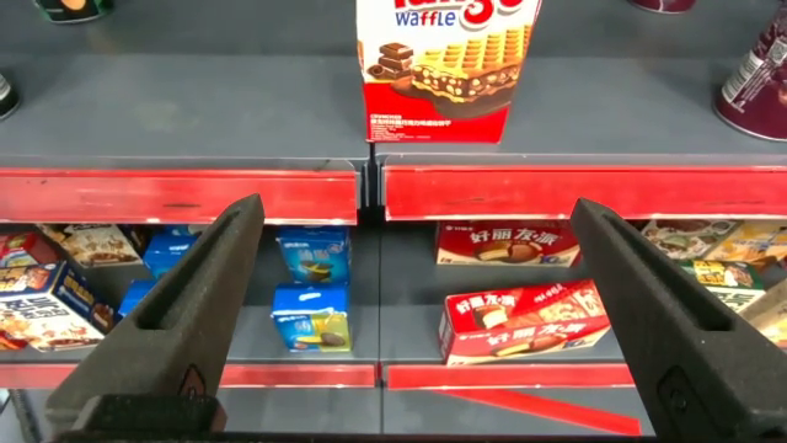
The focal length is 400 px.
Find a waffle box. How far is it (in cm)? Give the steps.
Pixel: (440, 47)
Edge pixels: (362, 71), (520, 71)
Size in pixels = 520 - 362 = 158 px
Physical size ~ 9.5 cm
Depth = focal length * physical size / size in pixels = 400 * 9.5 / 158 = 24.1 cm
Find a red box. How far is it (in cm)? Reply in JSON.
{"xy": [523, 241], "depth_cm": 64.0}
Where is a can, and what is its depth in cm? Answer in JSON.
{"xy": [750, 106], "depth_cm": 28.3}
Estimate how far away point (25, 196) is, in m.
0.287
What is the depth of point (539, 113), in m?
0.306
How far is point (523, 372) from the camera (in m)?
0.581
